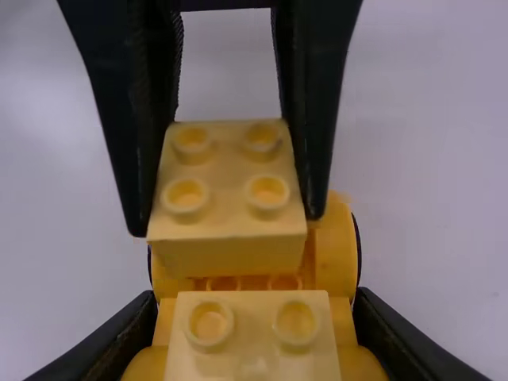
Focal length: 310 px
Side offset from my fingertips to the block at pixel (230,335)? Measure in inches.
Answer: left 0.2
